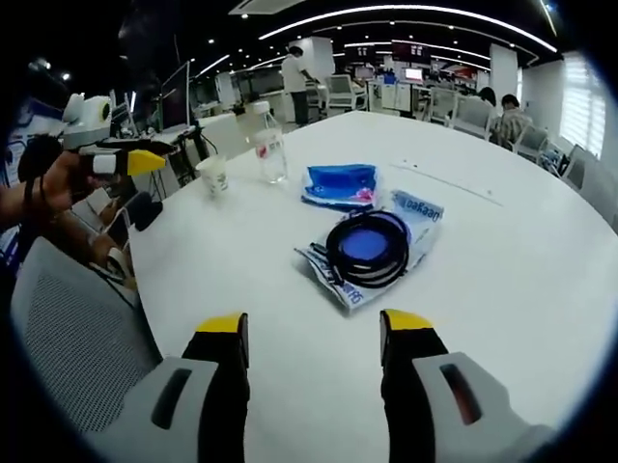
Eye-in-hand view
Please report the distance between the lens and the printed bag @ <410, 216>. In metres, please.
about 0.289 metres
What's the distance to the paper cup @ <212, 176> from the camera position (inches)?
about 14.9 inches
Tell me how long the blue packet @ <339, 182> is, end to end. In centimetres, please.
about 12.8 centimetres
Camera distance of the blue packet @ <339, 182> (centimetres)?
about 35.6 centimetres
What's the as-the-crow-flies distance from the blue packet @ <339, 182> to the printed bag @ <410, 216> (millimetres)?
about 138 millimetres
